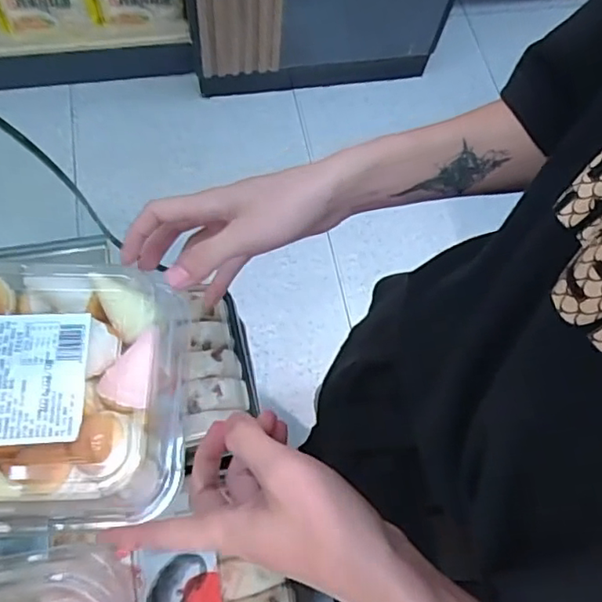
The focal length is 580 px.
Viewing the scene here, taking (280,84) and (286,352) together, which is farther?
(280,84)

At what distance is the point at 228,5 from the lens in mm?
1258

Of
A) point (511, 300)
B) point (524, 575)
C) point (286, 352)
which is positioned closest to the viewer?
point (524, 575)

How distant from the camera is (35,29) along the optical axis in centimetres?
134.3

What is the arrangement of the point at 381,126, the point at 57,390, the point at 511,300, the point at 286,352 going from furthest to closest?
the point at 381,126, the point at 286,352, the point at 57,390, the point at 511,300

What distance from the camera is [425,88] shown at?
160.2 cm

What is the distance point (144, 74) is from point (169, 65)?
0.07 m

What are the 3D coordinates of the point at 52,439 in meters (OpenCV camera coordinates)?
(-0.129, 0.071, 0.309)

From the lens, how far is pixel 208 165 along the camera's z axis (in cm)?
148.4

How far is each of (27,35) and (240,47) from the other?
50.8 cm

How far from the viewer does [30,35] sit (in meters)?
1.36

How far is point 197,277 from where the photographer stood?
0.34m

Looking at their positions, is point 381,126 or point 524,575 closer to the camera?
point 524,575

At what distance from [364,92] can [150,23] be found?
0.59 m

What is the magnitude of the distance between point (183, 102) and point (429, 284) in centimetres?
128.9

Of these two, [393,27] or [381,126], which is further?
[381,126]

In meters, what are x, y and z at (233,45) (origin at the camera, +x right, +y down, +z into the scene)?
(-0.165, -0.629, 1.382)

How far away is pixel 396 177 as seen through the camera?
0.36 metres

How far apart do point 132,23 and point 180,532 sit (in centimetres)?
140.3

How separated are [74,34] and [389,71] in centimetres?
82.2

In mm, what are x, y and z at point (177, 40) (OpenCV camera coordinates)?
(-314, -663, 1427)

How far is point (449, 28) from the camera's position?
1565mm

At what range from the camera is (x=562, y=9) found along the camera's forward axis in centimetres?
161.8
